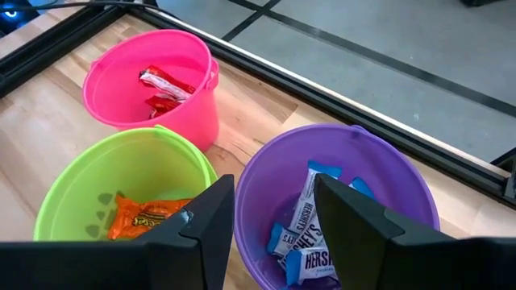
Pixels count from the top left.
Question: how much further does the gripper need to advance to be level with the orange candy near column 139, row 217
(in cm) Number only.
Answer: 14

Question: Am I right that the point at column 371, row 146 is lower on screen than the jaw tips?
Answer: no

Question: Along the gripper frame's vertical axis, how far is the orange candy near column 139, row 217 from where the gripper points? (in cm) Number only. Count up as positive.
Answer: -12

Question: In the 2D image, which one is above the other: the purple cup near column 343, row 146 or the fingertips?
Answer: the purple cup near column 343, row 146

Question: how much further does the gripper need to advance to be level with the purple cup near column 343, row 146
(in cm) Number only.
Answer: 13

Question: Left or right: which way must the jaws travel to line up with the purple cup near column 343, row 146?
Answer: right

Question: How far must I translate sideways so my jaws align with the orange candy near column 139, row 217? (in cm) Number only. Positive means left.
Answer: 14

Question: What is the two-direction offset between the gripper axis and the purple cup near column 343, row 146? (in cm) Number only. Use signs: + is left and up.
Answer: [-7, -3]

